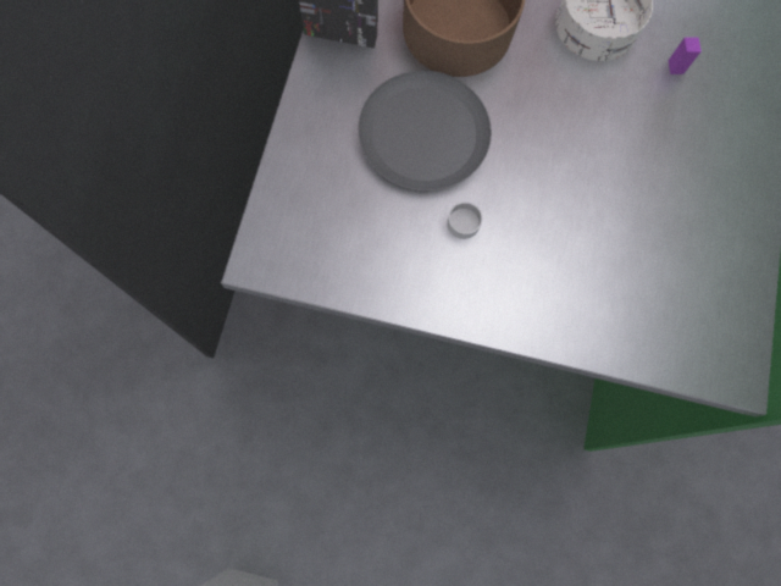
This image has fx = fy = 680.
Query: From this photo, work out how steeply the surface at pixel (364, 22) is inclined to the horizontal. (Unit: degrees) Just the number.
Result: 90
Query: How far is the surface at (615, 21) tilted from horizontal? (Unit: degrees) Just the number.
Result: 0
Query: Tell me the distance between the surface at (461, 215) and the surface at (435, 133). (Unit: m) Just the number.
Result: 0.147
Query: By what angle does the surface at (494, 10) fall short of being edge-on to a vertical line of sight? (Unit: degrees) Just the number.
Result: 89
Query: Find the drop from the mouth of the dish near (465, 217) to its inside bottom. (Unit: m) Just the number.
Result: 0.022
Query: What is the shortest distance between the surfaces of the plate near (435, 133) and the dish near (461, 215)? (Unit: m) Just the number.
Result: 0.032
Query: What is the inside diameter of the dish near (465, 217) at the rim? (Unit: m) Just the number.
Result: 0.049
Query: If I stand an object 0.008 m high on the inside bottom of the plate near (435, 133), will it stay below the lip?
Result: yes
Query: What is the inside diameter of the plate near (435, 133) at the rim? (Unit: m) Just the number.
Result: 0.213
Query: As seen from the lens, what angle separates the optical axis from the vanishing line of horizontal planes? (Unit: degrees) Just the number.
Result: 74
